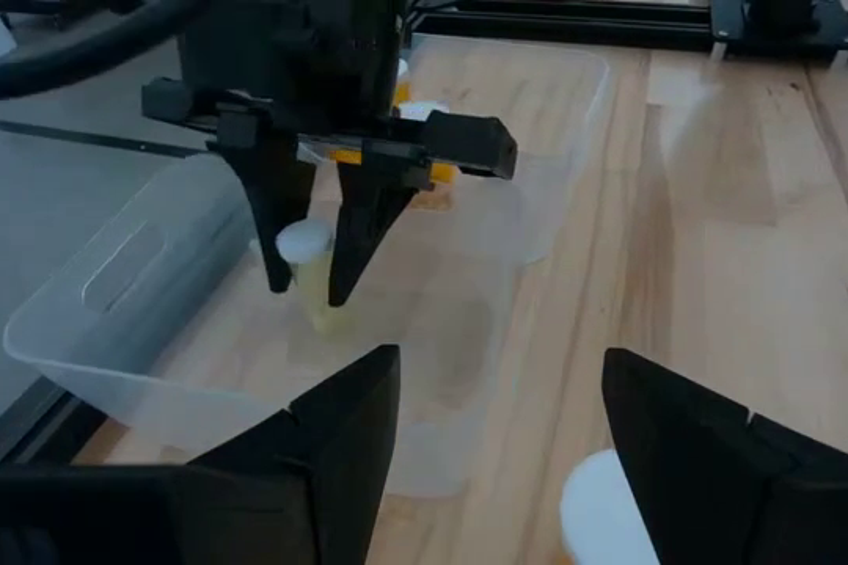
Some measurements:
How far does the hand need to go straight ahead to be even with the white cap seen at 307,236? around 146 mm
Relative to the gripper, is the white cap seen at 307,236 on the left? yes
